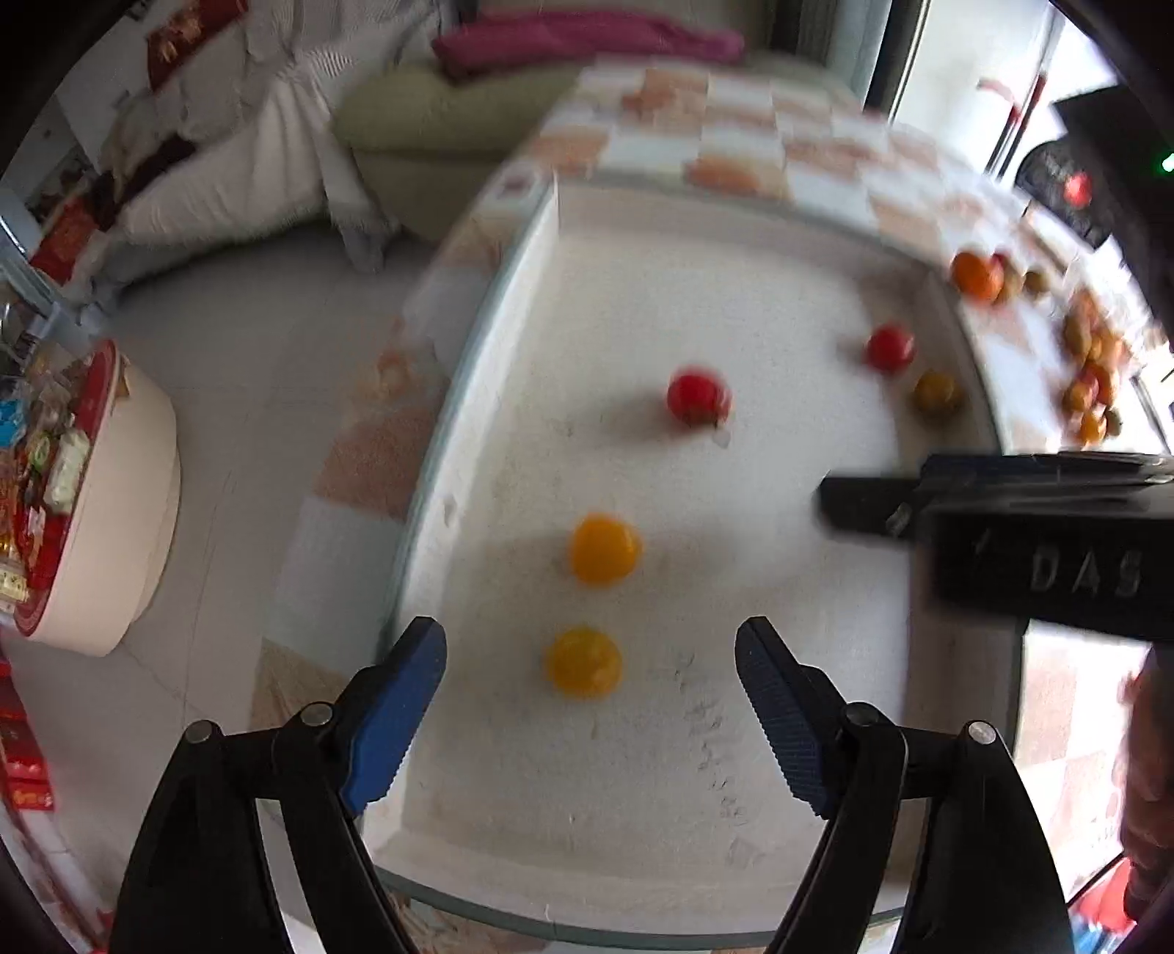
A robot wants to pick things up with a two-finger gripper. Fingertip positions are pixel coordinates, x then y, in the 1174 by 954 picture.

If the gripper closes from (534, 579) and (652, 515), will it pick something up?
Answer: Yes

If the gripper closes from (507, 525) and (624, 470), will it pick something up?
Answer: No

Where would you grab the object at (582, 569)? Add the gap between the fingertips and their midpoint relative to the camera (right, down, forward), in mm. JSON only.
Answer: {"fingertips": [[536, 560], [666, 558]], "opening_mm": 41, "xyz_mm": [3, 19, 144]}

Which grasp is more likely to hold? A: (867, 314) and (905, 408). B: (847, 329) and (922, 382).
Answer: A

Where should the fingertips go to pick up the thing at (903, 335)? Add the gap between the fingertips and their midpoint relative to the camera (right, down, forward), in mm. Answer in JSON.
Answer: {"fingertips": [[874, 327], [901, 392]], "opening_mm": 39, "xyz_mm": [138, -67, 171]}

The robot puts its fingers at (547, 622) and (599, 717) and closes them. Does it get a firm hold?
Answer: Yes

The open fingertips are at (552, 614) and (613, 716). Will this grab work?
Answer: Yes

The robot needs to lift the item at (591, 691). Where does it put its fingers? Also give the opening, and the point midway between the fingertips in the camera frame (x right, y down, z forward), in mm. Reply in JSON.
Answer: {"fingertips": [[491, 613], [682, 713]], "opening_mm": 67, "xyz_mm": [-2, 50, 132]}

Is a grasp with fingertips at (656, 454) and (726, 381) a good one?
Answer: Yes

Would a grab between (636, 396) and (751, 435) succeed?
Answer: Yes

